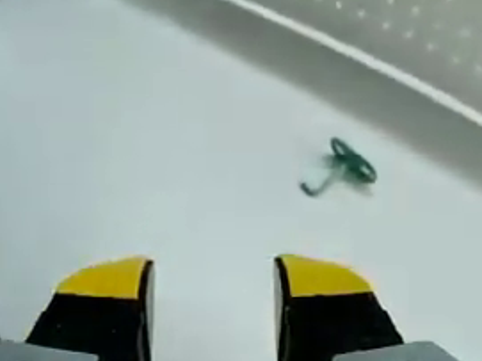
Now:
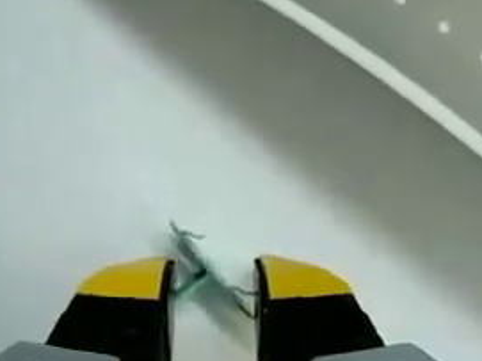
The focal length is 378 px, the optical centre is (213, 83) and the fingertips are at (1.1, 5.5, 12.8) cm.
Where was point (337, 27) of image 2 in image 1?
[372, 55]
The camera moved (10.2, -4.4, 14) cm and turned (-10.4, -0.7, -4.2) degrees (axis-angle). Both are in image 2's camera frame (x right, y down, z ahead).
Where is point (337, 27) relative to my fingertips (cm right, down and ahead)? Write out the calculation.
In image 1: (372, 55)
Lens distortion: too large to triangulate
Estimated depth ≈ 20.4 cm
Right of the camera ≈ 7.0 cm
Down from the camera ≈ -3.2 cm
Offset = (right, down, depth) - fingertips = (7.0, -3.2, 20.4) - (1.1, 5.5, 12.8) = (5.9, -8.7, 7.6) cm
If I closed now, would that point be between the fingertips? no
